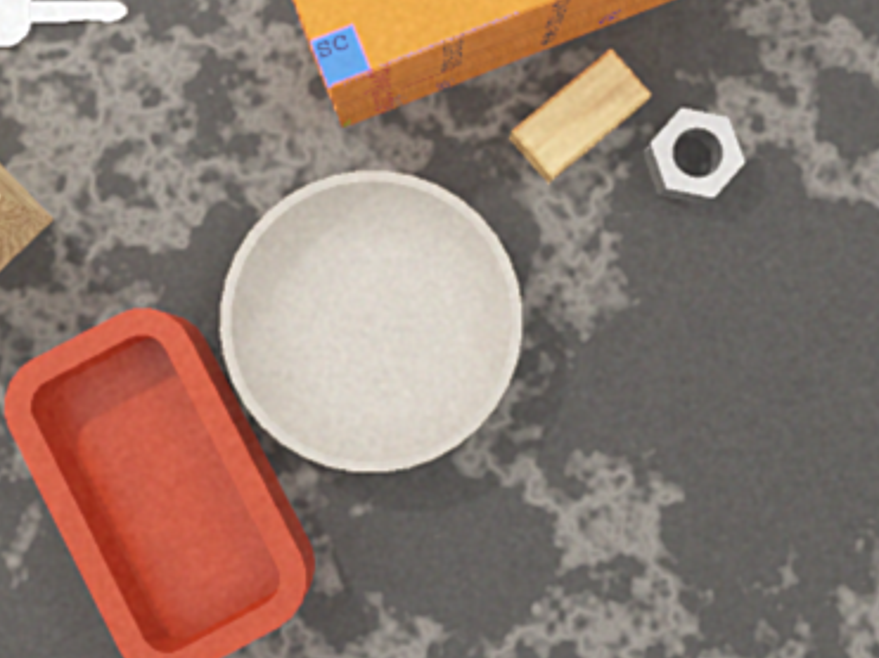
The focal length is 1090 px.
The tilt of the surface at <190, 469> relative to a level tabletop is 0°.
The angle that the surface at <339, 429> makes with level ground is 44°.
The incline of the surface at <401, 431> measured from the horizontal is 45°.
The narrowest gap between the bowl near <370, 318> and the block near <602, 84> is 1.1 inches.
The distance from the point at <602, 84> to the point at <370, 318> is 4.1 inches.
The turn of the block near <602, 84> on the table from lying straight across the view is 40°.
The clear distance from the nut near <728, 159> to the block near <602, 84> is 0.4 inches.
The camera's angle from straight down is 3°.
